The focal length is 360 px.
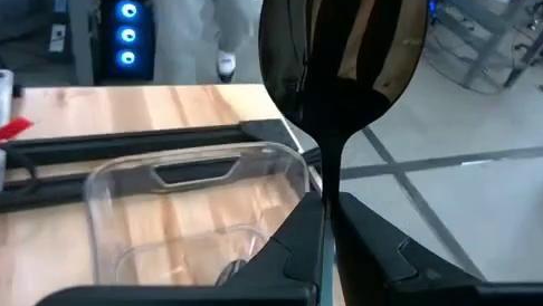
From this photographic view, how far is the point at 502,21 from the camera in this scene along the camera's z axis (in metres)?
2.562

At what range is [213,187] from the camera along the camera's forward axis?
16.24 inches

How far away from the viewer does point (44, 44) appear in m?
1.643

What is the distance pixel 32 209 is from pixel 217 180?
171 mm

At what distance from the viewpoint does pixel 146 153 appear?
0.414 m

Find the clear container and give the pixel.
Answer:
(197, 213)

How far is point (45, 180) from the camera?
1.147 feet

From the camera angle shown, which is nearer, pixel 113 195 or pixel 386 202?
pixel 113 195

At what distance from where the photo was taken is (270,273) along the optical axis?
6.1cm

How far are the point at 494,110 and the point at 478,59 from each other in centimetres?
43.4

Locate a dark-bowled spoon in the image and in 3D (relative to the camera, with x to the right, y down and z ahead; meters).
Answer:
(343, 28), at (0.018, -0.031, 0.089)

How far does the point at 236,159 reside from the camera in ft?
1.383

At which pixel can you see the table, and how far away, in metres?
(186,110), 0.496 metres

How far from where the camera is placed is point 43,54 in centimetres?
159.0

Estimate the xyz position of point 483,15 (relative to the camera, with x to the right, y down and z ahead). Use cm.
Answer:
(164.1, -107.1, 266.3)

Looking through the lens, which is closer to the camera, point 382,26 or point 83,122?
point 382,26

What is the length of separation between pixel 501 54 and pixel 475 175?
1.682 metres

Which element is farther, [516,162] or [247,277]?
[516,162]

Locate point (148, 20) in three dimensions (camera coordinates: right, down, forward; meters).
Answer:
(-0.547, -0.590, 1.653)

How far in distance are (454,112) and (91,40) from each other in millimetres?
2252
